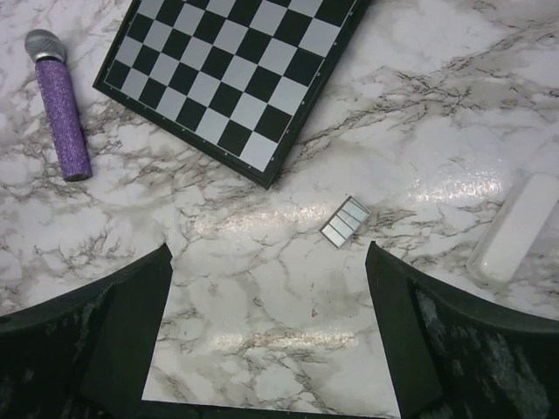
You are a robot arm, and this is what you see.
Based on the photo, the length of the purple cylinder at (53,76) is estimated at 0.186 metres.
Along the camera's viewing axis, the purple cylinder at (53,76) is 0.497 metres out.
